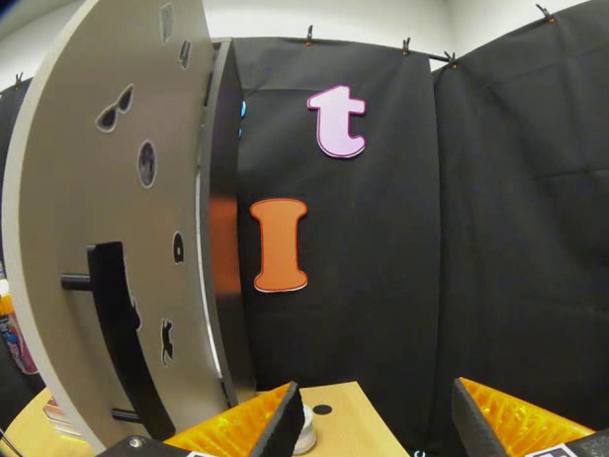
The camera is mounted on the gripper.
1. Where along the depth axis is the spot at pixel (x=311, y=352), counting from the camera, in inches?
36.8 inches
2. From this vantage point, how far off is the spot at pixel (x=293, y=25), in inches?
38.6 inches
3. Order the spot at pixel (x=344, y=200) and the spot at pixel (x=180, y=165) by distance to the camera: which is closest?
the spot at pixel (x=180, y=165)
4. Is the spot at pixel (x=460, y=171) less than 25 inches away from where the picture was taken?
no
5. From the camera, how far is the spot at pixel (x=317, y=151), in inches?
37.5 inches
